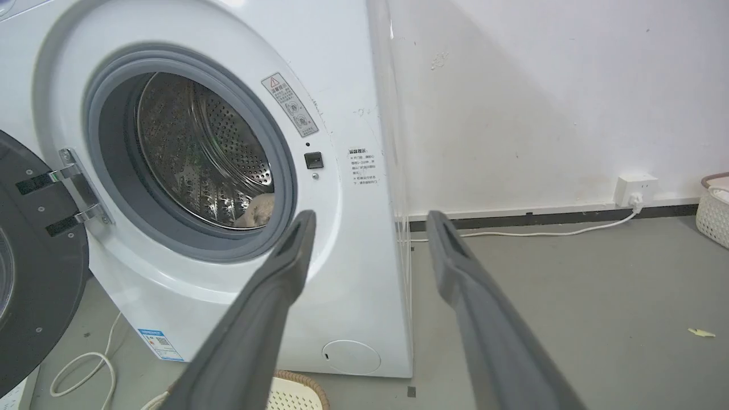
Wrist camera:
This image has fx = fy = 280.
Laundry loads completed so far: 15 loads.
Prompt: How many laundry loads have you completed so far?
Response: 15 loads

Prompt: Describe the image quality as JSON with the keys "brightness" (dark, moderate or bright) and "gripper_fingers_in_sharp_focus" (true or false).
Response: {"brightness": "bright", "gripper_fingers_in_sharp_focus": false}

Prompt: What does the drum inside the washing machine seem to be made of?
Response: The drum seems to be made of shiny perforated metal.

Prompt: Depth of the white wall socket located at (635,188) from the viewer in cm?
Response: 79.2 centimetres

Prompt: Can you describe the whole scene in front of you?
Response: A white front-loading washing machine stands on a grey floor with its round door open, and something light-coloured lies in its drum. To its right is a plain white wall with a dark strip along the bottom and a plugged-in cable, and part of a light-coloured basket shows at the far right. Two grey gripper fingers reach in from the bottom of the view.

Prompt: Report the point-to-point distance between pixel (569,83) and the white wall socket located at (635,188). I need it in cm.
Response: 38.1 centimetres

